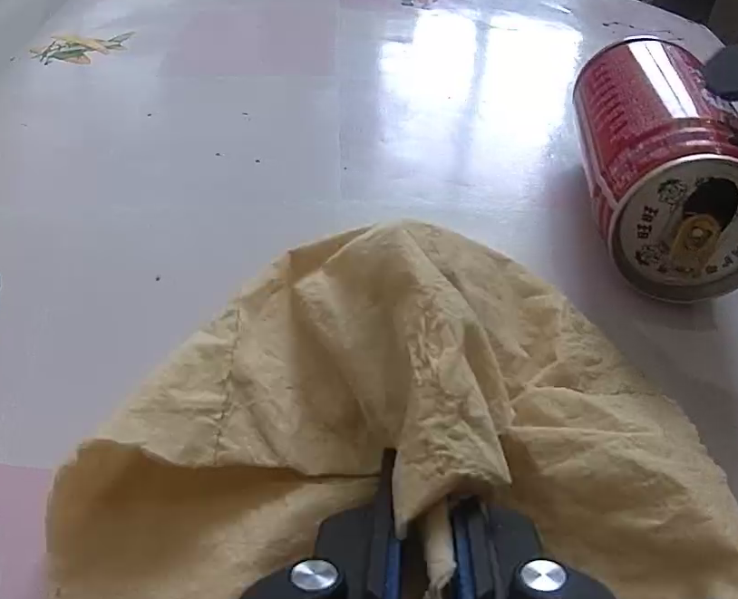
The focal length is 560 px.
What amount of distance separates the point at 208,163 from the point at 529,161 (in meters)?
0.131

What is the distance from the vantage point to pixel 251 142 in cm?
21.8

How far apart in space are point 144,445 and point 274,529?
3.1 cm

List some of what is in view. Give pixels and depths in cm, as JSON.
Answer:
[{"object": "table", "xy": [236, 108], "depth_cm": 23.6}]

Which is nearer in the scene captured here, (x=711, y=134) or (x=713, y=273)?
(x=711, y=134)

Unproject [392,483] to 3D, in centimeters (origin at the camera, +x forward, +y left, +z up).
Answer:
(9.8, -0.4, -3.3)

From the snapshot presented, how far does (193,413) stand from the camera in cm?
11.1

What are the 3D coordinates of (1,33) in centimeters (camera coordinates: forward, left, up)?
(30.6, 27.0, 19.6)

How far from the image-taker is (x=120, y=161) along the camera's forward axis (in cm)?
20.7

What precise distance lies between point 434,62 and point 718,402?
22.1 cm

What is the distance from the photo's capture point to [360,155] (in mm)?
217

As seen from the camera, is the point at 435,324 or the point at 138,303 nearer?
the point at 435,324

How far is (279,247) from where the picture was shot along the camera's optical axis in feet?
0.589

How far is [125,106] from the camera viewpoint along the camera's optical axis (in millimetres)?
235

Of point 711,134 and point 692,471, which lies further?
point 711,134

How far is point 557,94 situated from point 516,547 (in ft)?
0.832

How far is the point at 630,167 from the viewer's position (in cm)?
14.7

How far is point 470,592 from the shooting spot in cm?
7.2
